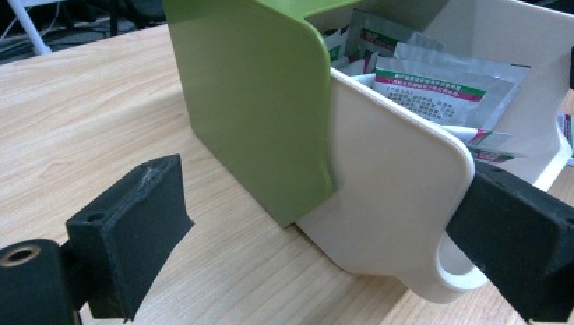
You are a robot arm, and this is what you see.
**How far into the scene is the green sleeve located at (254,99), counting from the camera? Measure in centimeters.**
Around 14.4 cm.

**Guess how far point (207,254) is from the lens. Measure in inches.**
Around 7.0 in.

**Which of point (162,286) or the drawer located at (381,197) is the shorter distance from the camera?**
The drawer located at (381,197).

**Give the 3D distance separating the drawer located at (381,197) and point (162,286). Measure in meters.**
Around 0.129 m.

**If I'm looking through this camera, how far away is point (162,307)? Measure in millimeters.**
Around 156 mm.

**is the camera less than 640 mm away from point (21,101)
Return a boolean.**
True

